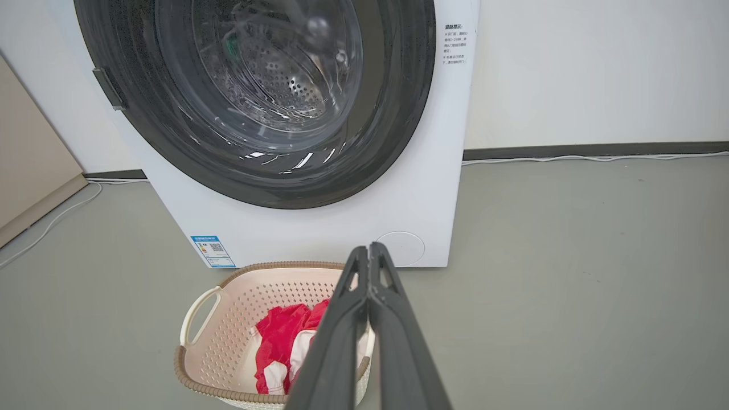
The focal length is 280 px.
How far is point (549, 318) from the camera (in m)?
0.566
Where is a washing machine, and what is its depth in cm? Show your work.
Position in the image: (287, 100)
Endpoints: (121, 133), (463, 133)
Apparent size = 463 - 121 = 342 px
Actual size ≈ 61.7 cm
Depth = focal length · actual size / apparent size = 280 · 61.7 / 342 = 50.5 cm
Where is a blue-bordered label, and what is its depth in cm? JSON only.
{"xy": [208, 244], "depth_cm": 69.1}
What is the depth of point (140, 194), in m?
1.227
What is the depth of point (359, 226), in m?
0.622
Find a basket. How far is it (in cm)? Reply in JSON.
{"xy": [264, 286], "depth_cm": 58.4}
